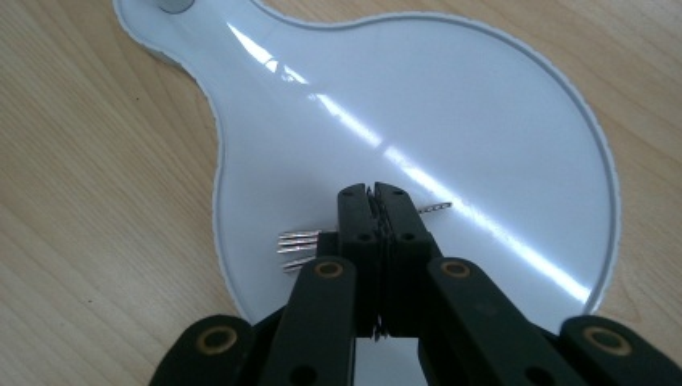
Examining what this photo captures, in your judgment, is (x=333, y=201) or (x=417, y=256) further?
(x=333, y=201)

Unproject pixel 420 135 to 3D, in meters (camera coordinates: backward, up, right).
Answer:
(-0.150, 0.024, 0.034)

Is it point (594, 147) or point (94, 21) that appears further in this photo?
point (94, 21)

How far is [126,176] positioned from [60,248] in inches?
1.94

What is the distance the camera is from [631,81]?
0.503 ft

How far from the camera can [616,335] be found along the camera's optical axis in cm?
5.4

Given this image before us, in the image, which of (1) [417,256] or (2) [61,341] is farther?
(2) [61,341]

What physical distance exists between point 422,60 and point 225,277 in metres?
0.126

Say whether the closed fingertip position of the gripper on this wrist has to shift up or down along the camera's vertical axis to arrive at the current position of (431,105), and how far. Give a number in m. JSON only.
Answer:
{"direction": "up", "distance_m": 0.044}

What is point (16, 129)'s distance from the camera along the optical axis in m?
0.176

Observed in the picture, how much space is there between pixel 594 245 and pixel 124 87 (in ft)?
0.739

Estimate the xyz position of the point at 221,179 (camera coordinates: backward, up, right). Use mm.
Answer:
(-153, 6, -52)

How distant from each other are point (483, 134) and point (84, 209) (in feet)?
0.628

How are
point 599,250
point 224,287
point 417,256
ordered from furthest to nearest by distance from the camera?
point 224,287, point 599,250, point 417,256

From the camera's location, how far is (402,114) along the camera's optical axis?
0.494 ft

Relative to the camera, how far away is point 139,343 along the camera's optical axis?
0.548 ft

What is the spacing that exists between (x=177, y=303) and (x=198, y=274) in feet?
0.057

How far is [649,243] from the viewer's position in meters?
0.151

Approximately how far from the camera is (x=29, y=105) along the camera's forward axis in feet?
0.576

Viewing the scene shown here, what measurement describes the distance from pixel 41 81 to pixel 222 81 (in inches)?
3.99

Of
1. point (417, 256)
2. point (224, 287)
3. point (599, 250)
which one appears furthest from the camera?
point (224, 287)

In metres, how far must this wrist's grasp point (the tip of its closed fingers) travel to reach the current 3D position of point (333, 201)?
0.040

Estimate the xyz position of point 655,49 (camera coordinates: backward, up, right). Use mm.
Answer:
(-153, 63, 139)

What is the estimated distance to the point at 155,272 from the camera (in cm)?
16.8

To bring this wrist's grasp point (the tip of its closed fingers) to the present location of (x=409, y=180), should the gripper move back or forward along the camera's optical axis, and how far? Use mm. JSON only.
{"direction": "forward", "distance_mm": 37}

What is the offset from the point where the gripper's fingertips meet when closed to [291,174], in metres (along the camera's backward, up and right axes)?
(-0.040, 0.014, -0.030)

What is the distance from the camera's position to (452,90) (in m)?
0.149
